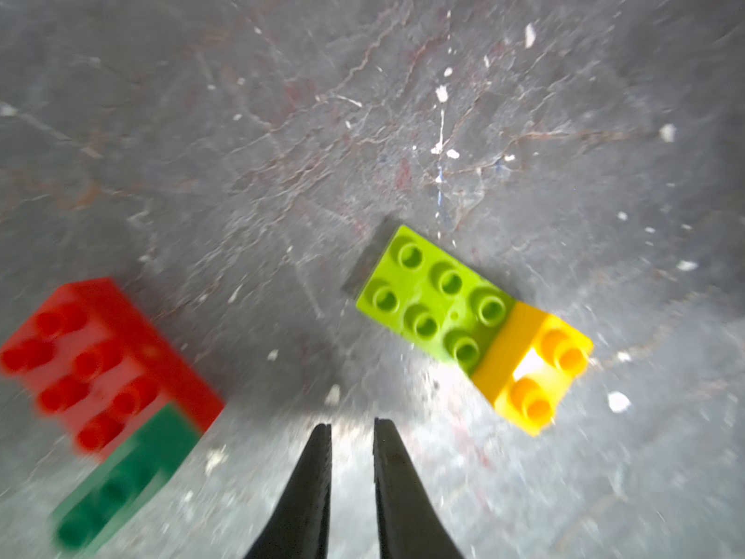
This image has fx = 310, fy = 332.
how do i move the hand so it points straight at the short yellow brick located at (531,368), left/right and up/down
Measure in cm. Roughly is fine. right by 5, then up by 2
